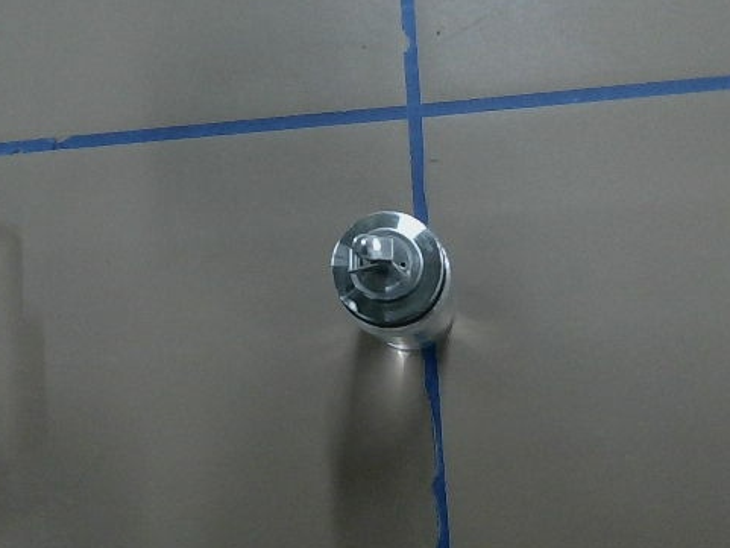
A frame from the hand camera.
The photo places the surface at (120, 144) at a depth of 0.516 meters.
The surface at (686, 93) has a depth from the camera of 0.479 meters.
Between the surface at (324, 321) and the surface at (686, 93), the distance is 0.295 meters.
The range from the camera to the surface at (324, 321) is 0.483 meters.
